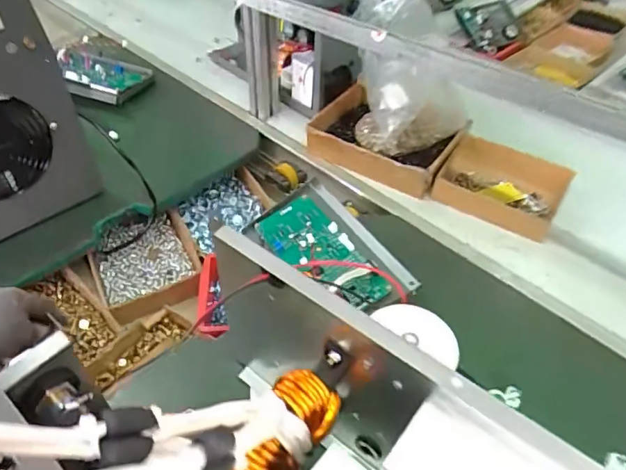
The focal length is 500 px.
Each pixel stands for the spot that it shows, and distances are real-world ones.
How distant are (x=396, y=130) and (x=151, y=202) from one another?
1.271 feet

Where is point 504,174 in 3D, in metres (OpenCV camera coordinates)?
(0.293, -0.094, 0.781)

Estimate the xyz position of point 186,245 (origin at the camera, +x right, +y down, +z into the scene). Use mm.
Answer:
(-198, 17, 770)

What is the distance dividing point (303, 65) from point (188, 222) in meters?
0.33

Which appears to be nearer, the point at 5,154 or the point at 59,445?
the point at 59,445

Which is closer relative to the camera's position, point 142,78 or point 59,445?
point 59,445

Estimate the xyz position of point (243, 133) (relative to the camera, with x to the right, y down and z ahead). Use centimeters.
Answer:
(-13.2, -19.3, 93.9)

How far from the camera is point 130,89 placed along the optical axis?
0.94 metres

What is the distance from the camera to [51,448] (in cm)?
22.1

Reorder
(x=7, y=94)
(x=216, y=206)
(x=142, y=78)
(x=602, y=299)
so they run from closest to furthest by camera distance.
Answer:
1. (x=7, y=94)
2. (x=602, y=299)
3. (x=216, y=206)
4. (x=142, y=78)

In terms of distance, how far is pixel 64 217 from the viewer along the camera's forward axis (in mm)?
687

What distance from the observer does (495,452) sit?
32.3 centimetres

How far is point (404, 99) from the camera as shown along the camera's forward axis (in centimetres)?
73.8

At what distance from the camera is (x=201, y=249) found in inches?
29.51

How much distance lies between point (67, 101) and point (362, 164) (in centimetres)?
43.5

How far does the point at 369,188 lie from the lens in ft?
2.62

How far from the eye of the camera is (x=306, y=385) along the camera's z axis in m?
0.37

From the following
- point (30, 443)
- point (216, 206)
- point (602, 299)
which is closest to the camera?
point (30, 443)

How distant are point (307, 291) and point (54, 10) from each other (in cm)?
125.4

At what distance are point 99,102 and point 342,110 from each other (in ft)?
1.44

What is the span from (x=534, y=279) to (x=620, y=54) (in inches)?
34.28

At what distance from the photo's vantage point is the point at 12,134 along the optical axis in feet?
2.03

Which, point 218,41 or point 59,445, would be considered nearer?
point 59,445
